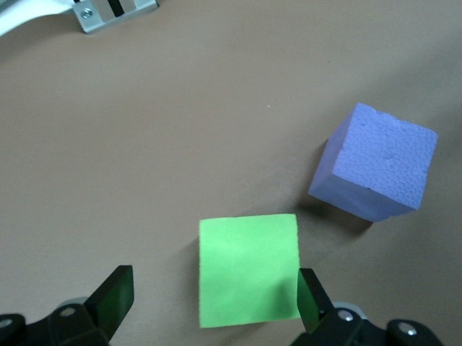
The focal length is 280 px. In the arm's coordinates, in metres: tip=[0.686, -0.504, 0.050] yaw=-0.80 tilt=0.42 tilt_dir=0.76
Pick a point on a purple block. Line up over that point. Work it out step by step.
Purple block: at (371, 172)
Spot straight below the gripper: (215, 281)
Error right in the picture ≈ 0.099 m
Error up in the picture ≈ 0.064 m
Picture right, in the arm's axes = (cos(yaw), sin(yaw)) = (cos(-0.80), sin(-0.80)) = (0.697, -0.717)
Picture up, in the arm's axes = (-sin(yaw), cos(yaw)) = (0.717, 0.697)
Move = error right × picture right + error up × picture up = 0.099 × (0.697, -0.717) + 0.064 × (0.717, 0.697) = (0.115, -0.026) m
Goal = tip + move = (0.686, -0.504) + (0.115, -0.026) = (0.801, -0.530) m
Length of the move = √(0.115² + (-0.026)²) = 0.118 m
Lined up to begin with (within 0.02 m)? 0.118 ≥ 0.02, so no
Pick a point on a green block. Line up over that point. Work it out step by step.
Green block: at (249, 259)
Spot straight below the gripper: (215, 281)
Error right in the picture ≈ 0.020 m
Error up in the picture ≈ 0.012 m
Picture right, in the arm's axes = (cos(yaw), sin(yaw)) = (cos(-0.80), sin(-0.80)) = (0.697, -0.717)
Picture up, in the arm's axes = (-sin(yaw), cos(yaw)) = (0.717, 0.697)
Move = error right × picture right + error up × picture up = 0.020 × (0.697, -0.717) + 0.012 × (0.717, 0.697) = (0.023, -0.006) m
Goal = tip + move = (0.686, -0.504) + (0.023, -0.006) = (0.709, -0.510) m
Length of the move = √(0.023² + (-0.006)²) = 0.024 m
Lined up to begin with (within 0.02 m)? 0.024 ≥ 0.02, so no
